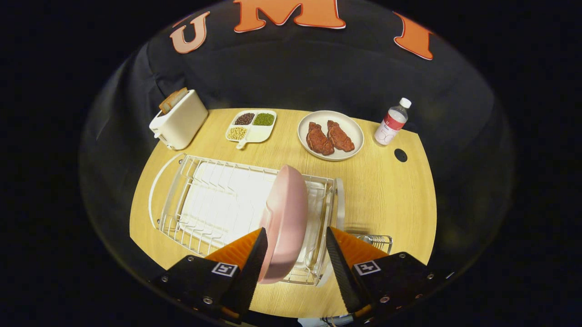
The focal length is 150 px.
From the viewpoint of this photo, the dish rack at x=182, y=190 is 13.2 inches away.
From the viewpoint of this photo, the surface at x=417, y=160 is 14.8 inches away.
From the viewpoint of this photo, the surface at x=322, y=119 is 17.7 inches away.
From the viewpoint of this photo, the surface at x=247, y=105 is 23.0 inches away.
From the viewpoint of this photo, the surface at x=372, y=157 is 15.4 inches away.
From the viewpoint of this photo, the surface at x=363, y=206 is 12.8 inches away.
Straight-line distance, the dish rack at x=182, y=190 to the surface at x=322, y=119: 19.6 inches.
